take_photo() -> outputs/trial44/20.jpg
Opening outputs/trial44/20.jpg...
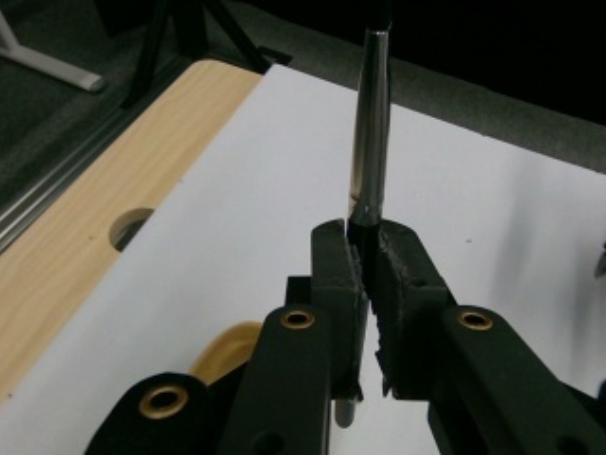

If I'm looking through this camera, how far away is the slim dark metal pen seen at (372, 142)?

9.3 cm

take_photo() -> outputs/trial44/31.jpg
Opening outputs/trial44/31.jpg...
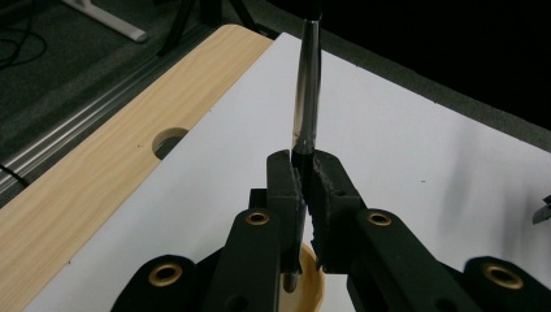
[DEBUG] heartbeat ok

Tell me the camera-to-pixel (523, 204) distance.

33.4 cm

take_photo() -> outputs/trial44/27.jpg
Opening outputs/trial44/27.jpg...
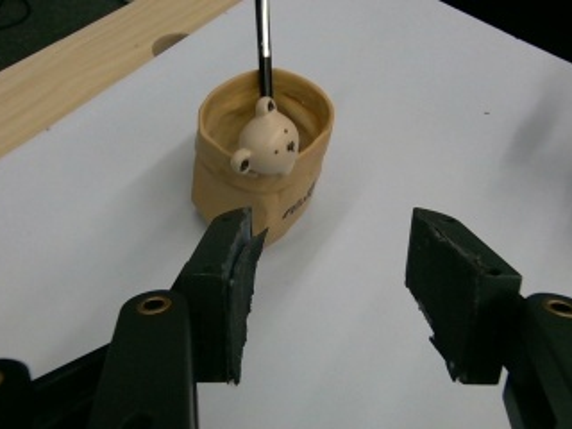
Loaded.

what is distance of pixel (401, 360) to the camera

22.6 cm

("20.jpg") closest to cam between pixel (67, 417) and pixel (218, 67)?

pixel (67, 417)

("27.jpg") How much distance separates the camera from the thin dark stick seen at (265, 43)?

21.4 cm

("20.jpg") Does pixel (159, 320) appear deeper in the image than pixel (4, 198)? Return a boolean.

false

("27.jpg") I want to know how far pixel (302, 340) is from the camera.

22.6 cm

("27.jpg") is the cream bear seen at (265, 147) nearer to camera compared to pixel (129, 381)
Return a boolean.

false

